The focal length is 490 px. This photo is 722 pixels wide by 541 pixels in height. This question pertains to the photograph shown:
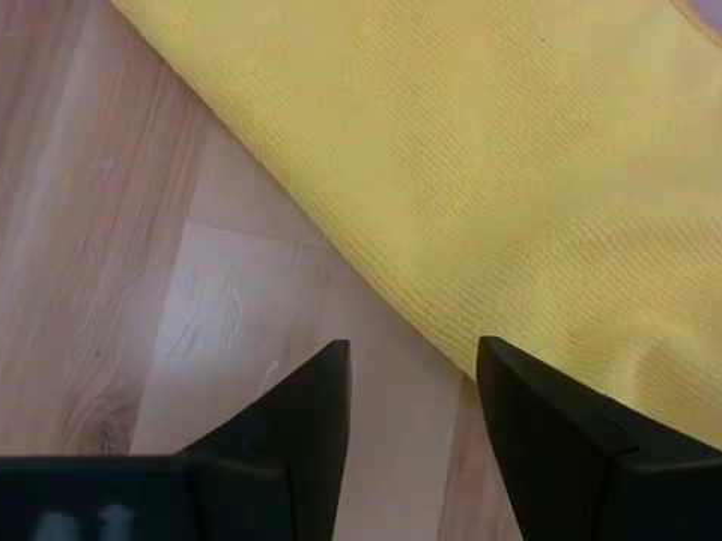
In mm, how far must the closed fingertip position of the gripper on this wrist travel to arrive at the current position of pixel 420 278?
38

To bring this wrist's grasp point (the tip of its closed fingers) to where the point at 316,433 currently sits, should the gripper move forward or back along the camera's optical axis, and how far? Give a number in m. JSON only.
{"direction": "back", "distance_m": 0.041}

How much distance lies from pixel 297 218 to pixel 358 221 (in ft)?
0.060

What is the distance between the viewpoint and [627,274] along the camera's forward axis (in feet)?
0.464

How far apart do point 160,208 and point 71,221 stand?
25 mm

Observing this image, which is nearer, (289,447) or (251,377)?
(289,447)

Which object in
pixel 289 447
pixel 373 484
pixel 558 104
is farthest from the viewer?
pixel 558 104

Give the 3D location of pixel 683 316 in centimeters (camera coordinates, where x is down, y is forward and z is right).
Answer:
(1.3, 13.8, 9.3)

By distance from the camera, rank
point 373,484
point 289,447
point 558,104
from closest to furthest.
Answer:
1. point 289,447
2. point 373,484
3. point 558,104

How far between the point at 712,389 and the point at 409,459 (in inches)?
3.35

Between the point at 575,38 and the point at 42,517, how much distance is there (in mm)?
181

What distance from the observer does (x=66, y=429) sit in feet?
0.425

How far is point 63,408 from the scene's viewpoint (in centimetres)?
13.0

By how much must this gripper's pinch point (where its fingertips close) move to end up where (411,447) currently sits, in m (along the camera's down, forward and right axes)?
(0.030, 0.028, 0.003)

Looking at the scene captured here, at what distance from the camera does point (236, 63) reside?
148 millimetres

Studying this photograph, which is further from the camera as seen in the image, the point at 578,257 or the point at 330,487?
the point at 578,257

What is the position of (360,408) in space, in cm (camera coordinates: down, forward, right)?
(3.9, 13.8, 0.0)

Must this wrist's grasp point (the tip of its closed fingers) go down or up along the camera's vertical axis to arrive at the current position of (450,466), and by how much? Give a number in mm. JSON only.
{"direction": "down", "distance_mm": 35}

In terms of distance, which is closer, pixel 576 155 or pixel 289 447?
pixel 289 447

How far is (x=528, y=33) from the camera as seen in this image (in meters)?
0.157

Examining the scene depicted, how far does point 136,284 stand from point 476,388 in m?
0.102

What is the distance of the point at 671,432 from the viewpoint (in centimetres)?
6.2

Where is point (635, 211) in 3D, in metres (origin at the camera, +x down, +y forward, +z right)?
(-0.018, 0.144, 0.082)

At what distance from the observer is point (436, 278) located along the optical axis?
0.142 m

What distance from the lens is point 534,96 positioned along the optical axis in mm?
155

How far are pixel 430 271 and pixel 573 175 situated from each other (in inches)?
2.16

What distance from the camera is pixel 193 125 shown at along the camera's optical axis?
147mm
